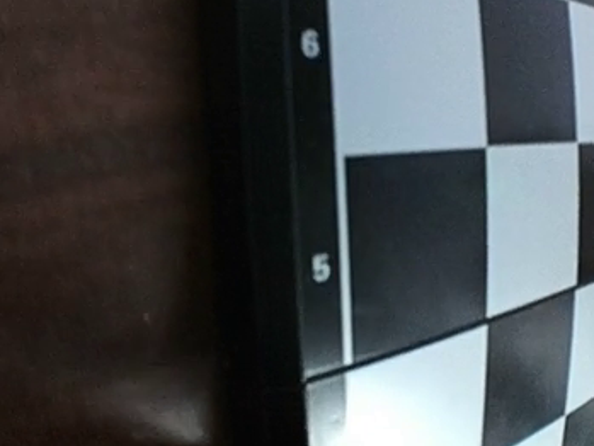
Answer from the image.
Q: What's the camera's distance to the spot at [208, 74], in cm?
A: 8.5
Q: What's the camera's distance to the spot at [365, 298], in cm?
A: 9.2
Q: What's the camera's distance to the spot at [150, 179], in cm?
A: 8.3
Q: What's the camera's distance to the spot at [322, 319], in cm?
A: 8.8
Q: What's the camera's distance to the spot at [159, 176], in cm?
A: 8.4
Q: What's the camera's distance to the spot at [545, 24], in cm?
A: 11.4
